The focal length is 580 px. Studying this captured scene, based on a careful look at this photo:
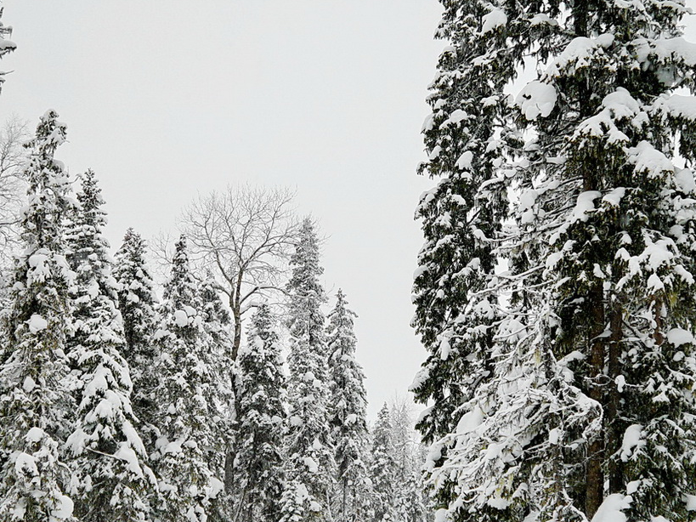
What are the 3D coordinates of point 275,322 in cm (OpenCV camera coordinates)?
(-439, 375, 3433)

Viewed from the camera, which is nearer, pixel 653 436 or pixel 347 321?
pixel 653 436

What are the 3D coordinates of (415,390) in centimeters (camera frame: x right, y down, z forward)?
(184, 356, 1561)

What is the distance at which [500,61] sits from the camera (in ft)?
39.5

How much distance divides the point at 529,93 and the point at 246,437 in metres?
29.7

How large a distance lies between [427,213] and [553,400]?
8.26 metres

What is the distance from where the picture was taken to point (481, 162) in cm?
1547

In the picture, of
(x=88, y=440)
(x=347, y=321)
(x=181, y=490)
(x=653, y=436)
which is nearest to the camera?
(x=653, y=436)

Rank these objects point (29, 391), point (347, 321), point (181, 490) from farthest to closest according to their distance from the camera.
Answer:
point (347, 321) > point (181, 490) > point (29, 391)

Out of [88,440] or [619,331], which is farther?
[88,440]

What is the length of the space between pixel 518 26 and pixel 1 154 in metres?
16.3

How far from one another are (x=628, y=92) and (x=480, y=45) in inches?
145

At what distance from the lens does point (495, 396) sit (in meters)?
10.8

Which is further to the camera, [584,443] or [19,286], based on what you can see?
[19,286]

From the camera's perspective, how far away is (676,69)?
991 cm

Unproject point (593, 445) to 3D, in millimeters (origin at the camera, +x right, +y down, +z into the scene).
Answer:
(4156, 3138, 9766)

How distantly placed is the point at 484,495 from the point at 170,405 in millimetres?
13960

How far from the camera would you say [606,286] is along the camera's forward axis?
9.28m

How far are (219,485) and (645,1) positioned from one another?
22.4 m

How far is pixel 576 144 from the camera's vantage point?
368 inches

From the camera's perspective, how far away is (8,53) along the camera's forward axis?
48.9 ft

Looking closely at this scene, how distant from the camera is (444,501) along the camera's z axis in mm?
13732

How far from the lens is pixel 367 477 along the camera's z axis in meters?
48.4
